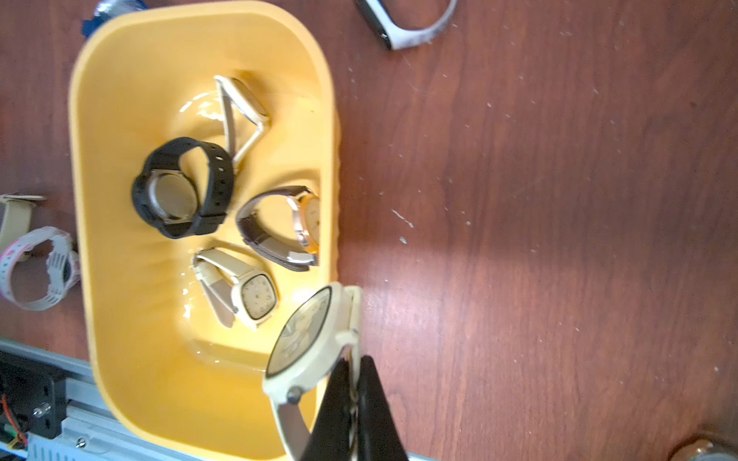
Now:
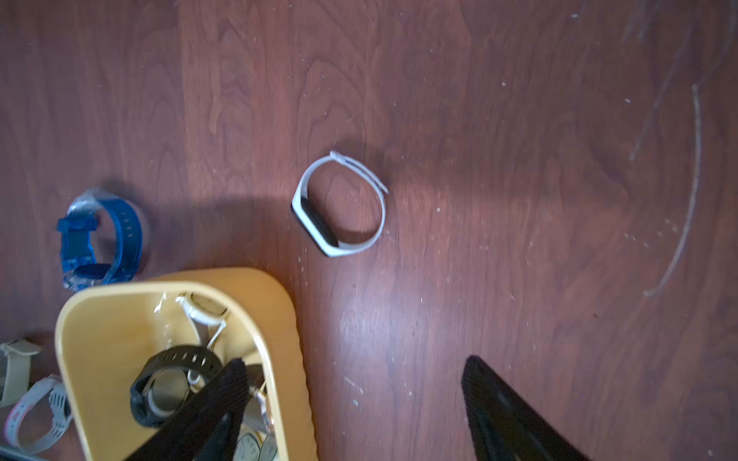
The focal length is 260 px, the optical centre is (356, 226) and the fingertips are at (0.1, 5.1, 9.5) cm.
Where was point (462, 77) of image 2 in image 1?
out of view
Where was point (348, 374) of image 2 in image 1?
[397, 205]
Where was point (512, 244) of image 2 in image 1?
[598, 28]
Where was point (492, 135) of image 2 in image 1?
out of view
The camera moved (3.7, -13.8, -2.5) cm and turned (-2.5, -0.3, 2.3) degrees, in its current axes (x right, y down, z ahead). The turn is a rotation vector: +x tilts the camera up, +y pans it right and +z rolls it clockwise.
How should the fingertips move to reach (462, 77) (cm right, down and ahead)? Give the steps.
Match in image 1: out of view, so can't triangulate
Depth ≈ 16.6 cm
Right of the camera ≈ 6.8 cm
Down from the camera ≈ -8.9 cm
From the fingertips = (right, down, depth) - fingertips = (6.8, -8.9, 16.6) - (0.1, 5.1, 9.5) = (6.7, -14.0, 7.1) cm
If I closed now, would that point be between the fingertips? no
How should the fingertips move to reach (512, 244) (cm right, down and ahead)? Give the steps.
Match in image 1: (598, 28)
Lens distortion: small
Corrected for the turn = (598, 28) rotated by (2.5, 0.3, -2.3) degrees = (601, -2)
Parallax in y = -2 - 244 = -246 px
Pixels from centre = -2 - 226 = -228 px
Depth = (focal length * move down - pixels from centre * move ahead) / parallax = (260 * (-13.8) - (-228) * (-2.5)) / (-246) = (-3588 - 570) / (-246) = -4158 / (-246) = 16.9 cm
Right of the camera = (x - centre x) * depth / focal length = (512 - 356) * 16.9 / 260 = 10.1 cm
Down from the camera = (y - centre y) * depth / focal length = (244 - 226) * 16.9 / 260 = 1.2 cm
From the fingertips = (right, down, depth) - fingertips = (10.1, 1.2, 16.9) - (0.1, 5.1, 9.5) = (10.0, -3.9, 7.4) cm
If I closed now, would that point be between the fingertips? no
